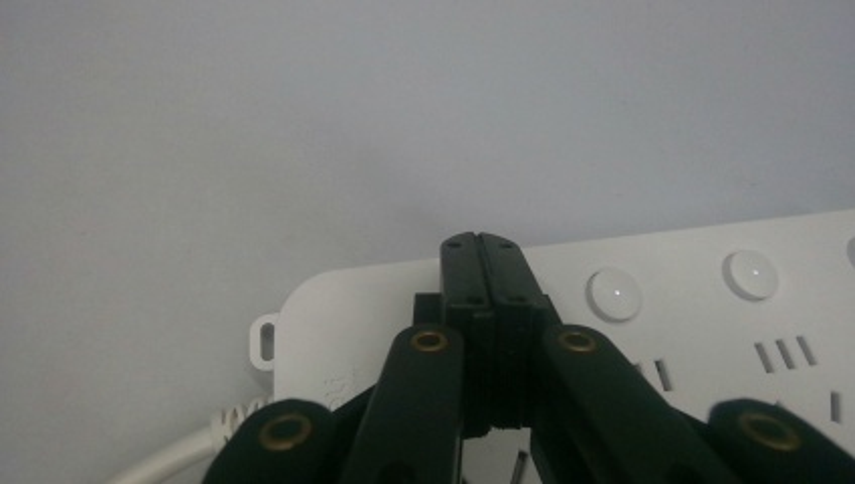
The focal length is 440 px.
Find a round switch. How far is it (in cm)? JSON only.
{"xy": [614, 287], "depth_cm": 12.2}
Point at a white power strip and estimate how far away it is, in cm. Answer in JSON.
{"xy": [720, 303], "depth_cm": 12.4}
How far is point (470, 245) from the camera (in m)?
0.099
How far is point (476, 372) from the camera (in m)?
0.076
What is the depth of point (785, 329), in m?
0.122
